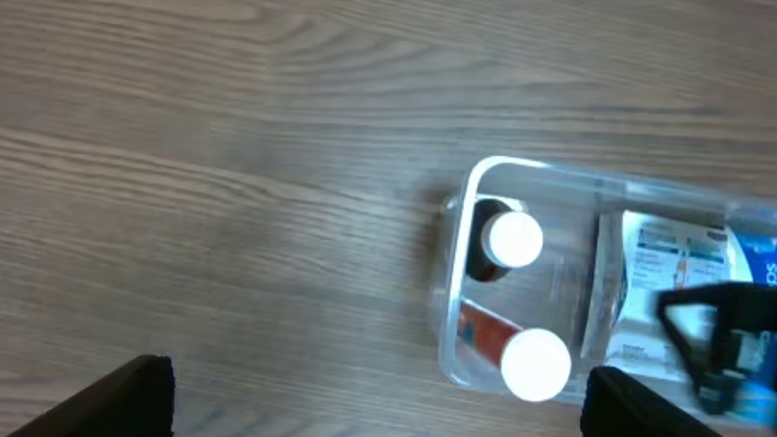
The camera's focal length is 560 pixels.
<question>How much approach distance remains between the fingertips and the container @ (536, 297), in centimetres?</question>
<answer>26.5 cm</answer>
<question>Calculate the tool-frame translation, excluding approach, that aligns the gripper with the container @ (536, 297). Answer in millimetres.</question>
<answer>118 mm to the right; 180 mm down</answer>
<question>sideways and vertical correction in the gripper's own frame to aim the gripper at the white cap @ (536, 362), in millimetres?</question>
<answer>77 mm to the right; 120 mm down</answer>
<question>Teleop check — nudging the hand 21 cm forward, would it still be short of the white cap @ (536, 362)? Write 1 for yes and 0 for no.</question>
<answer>0</answer>
